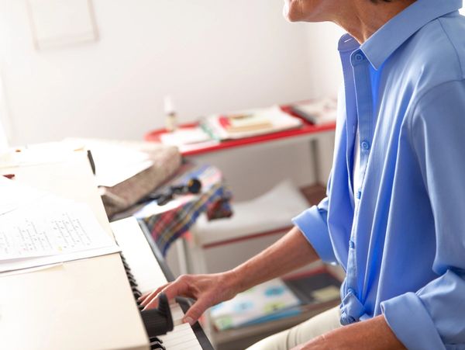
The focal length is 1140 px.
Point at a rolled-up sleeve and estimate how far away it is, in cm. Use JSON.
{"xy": [317, 230], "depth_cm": 279.3}
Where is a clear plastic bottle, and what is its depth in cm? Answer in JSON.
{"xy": [170, 114], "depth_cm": 442.8}
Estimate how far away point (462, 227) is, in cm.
229.6
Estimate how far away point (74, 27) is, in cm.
463.3
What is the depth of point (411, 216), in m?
2.395
